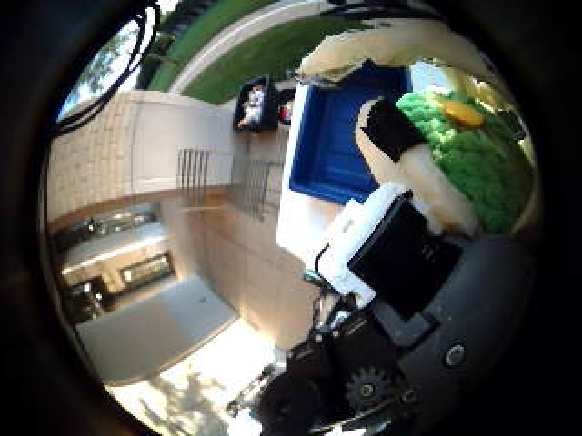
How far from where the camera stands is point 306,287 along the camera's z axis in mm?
1480

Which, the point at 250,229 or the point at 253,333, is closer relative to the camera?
the point at 250,229

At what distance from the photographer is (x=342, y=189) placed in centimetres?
36.0

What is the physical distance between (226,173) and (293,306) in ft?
6.018

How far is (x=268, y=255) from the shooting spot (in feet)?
5.515

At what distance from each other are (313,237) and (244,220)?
1.520 metres

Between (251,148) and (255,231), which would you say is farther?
(255,231)

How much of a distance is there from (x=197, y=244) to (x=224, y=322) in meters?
1.921

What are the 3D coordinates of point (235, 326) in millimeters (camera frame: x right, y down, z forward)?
(-1204, 2475, 2389)

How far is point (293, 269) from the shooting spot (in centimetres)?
152.1

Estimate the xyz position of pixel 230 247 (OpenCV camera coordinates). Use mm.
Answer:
(-972, 545, 2102)

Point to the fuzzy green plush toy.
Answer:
(473, 158)

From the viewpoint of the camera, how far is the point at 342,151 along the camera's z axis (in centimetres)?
34.2

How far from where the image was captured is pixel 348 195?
35.0 cm

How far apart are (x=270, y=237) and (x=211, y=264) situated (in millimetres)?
1963

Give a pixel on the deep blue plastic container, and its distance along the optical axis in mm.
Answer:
(341, 137), 335 mm

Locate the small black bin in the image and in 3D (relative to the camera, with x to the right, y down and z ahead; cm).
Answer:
[253, 104], at (-34.8, -106.0, 107.8)

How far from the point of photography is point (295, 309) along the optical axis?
1.642 meters

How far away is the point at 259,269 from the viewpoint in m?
1.827

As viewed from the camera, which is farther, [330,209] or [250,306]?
[250,306]
